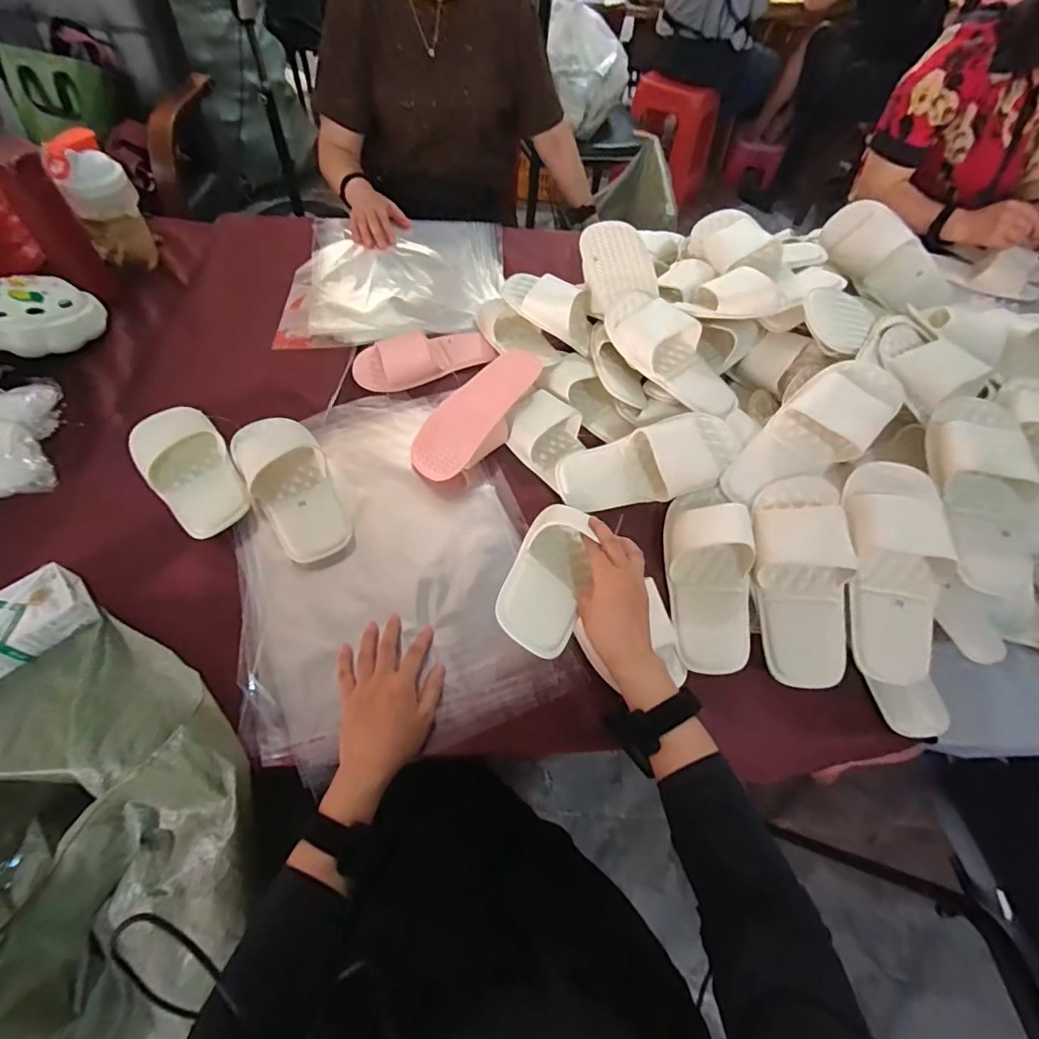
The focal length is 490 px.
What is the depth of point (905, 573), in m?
0.51
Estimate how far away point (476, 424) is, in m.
0.67
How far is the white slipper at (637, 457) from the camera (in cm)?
62.8
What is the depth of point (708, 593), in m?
0.55
